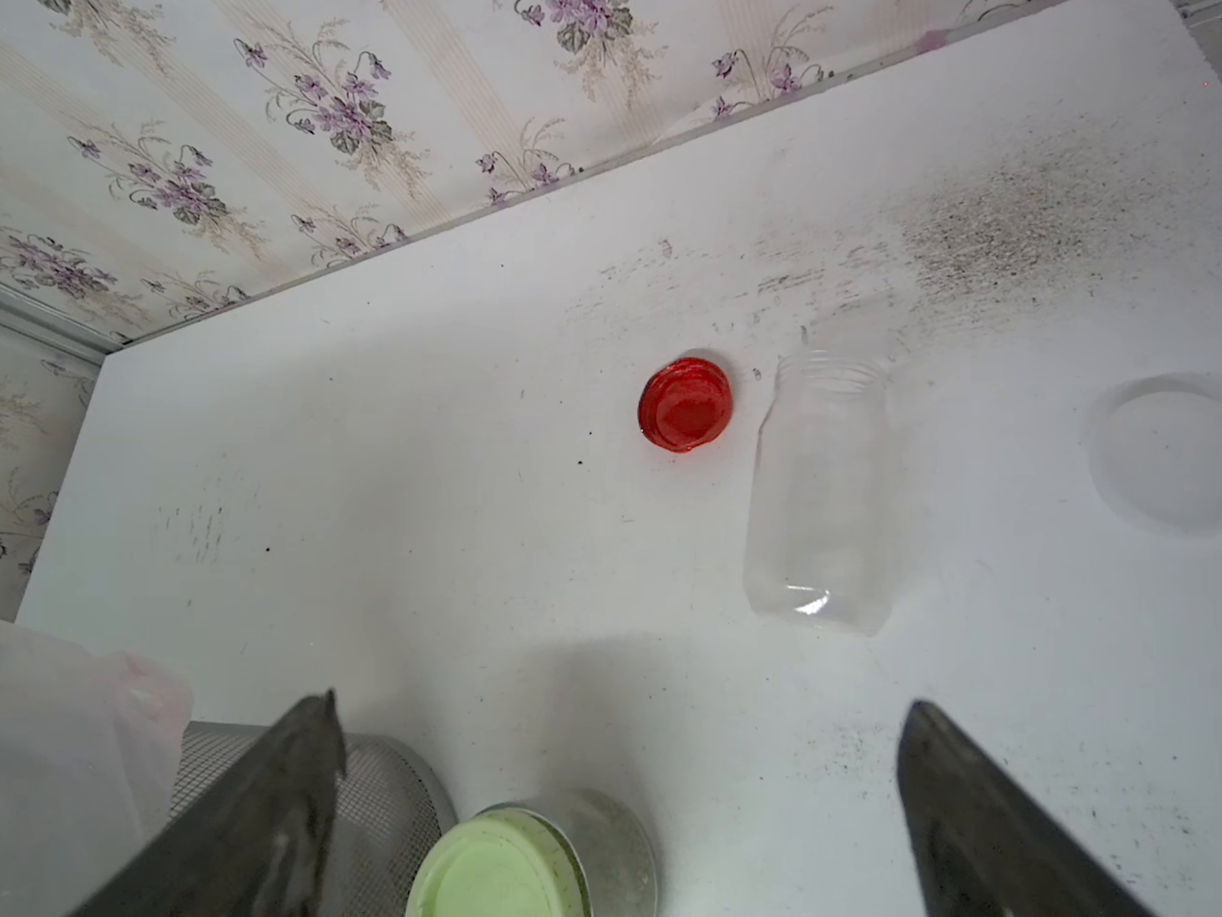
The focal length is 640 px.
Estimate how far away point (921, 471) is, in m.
0.366
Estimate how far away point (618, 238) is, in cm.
53.3
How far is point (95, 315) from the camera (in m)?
0.792
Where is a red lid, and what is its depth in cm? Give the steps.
Location: (684, 413)
Edges: (641, 427), (728, 383)
Size in the image = √((728 - 641)² + (427 - 383)²) = 97 px
Physical size ≈ 6.6 cm
Distance from the camera = focal length × physical size / size in the image = 640 × 6.6 / 97 = 43.5 cm
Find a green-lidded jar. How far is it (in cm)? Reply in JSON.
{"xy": [538, 872], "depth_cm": 26.7}
